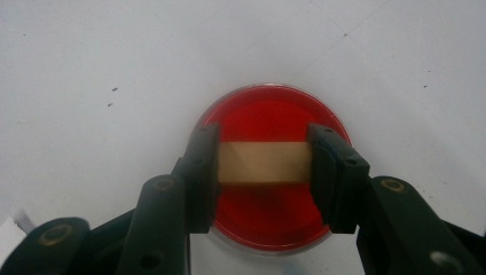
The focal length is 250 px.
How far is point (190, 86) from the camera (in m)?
0.136
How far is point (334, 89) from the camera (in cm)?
13.7
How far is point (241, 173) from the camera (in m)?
0.084
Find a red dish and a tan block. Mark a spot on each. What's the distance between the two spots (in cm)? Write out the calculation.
Red dish: at (274, 115), depth ≈ 12.0 cm
Tan block: at (264, 162), depth ≈ 8.5 cm
Offset across the image ≈ 2.1 cm
Depth offset = 12.0 - 8.5 = 3.5 cm
Total distance = √(offset across the image² + depth offset²) = √(2.1² + 3.5²) = 4.1 cm
